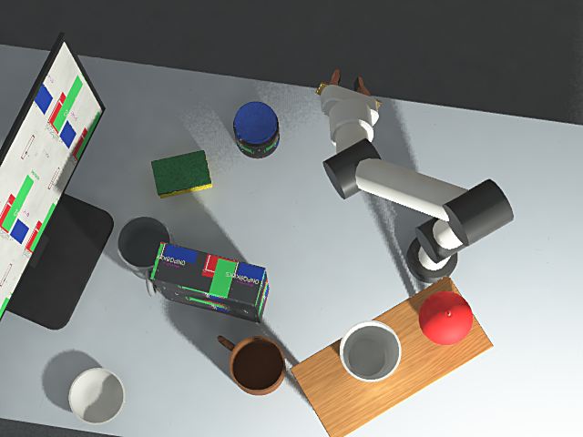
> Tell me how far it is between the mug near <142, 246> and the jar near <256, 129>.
About 0.28 m.
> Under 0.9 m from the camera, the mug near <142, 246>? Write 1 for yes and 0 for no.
0
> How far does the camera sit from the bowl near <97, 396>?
Close to 1.80 m.
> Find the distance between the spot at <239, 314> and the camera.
Its depth is about 1.78 m.
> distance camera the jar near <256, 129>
It's about 1.80 m away.
